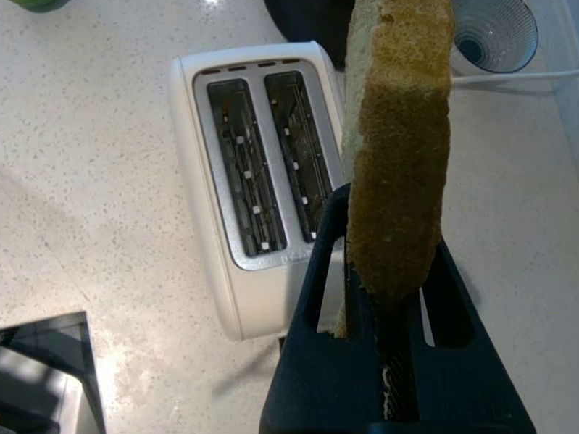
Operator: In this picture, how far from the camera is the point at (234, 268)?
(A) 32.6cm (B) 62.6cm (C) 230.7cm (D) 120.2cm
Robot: (A)
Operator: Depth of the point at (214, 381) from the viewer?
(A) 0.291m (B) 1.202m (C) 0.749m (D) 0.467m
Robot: (D)
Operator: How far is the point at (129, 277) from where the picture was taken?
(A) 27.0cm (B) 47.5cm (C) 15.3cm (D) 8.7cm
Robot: (B)
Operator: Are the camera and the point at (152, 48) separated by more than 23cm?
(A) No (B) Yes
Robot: (B)
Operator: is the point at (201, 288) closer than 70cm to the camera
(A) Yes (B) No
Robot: (A)
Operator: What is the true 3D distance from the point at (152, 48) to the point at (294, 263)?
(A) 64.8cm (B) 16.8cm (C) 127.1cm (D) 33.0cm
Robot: (D)
